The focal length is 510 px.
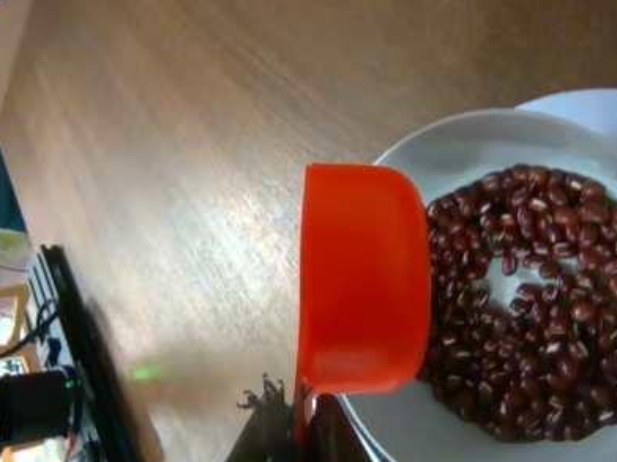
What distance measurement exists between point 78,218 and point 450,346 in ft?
1.646

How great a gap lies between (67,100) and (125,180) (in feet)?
0.679

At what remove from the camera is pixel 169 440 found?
16.53 inches

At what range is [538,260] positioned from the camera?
17.8 cm

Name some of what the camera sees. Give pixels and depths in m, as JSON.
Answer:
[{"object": "bowl", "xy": [565, 451], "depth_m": 0.162}, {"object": "beans", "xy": [549, 319], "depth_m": 0.174}, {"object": "scoop", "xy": [358, 278], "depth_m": 0.105}]

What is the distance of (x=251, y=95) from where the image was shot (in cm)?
37.4

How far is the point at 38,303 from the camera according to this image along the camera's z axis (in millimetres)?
591

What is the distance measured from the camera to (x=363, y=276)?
0.105 m

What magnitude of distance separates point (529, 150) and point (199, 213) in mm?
289

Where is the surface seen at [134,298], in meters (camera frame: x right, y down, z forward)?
(-0.161, 0.063, 0.476)

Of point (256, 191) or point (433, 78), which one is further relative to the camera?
point (256, 191)

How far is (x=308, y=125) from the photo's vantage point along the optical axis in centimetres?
33.1

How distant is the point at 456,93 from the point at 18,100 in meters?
0.740

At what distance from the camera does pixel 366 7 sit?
303 mm

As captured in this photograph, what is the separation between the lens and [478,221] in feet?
0.627

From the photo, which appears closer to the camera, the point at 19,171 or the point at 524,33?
the point at 524,33

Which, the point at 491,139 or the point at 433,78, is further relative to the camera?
the point at 433,78

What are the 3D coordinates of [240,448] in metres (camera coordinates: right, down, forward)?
(-0.009, 0.030, 0.070)
